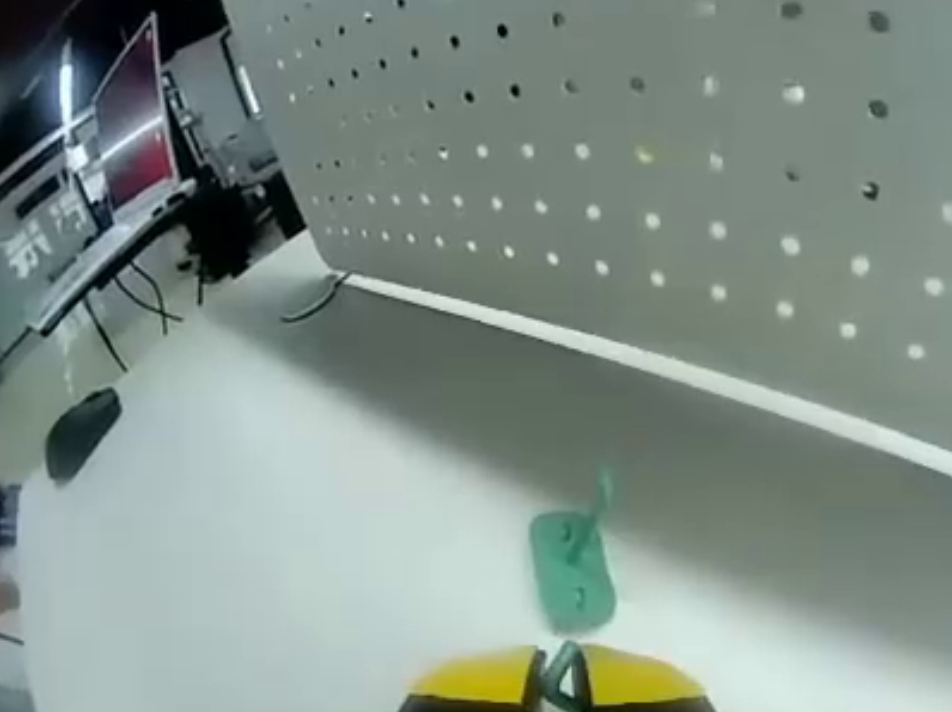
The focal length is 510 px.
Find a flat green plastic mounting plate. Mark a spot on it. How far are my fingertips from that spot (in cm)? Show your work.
Where the fingertips would meet: at (593, 616), depth ≈ 12.8 cm
Flat green plastic mounting plate: at (572, 567), depth ≈ 16.3 cm
Forward = object depth - fingertip depth = 16.3 - 12.8 = 3.5 cm
Right of the fingertips ≈ -0.4 cm
Down from the fingertips ≈ -0.3 cm
Distance = sqrt(forward^2 + right^2 + down^2) = sqrt(3.5^2 + (-0.4)^2 + (-0.3)^2) = 3.5 cm
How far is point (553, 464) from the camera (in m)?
0.202
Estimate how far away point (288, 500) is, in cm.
21.5
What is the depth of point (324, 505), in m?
0.209
